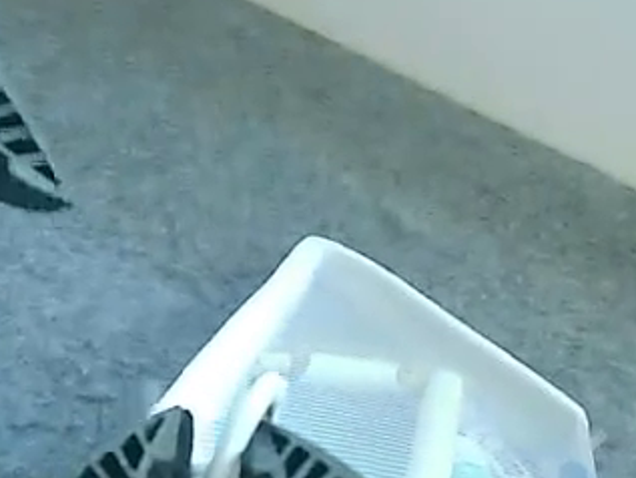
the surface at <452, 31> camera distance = 53.8 centimeters
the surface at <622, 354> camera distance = 41.4 centimeters
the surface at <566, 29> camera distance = 50.4 centimeters
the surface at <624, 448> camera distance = 36.7 centimeters
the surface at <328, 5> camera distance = 56.9 centimeters
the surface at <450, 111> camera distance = 54.6 centimeters
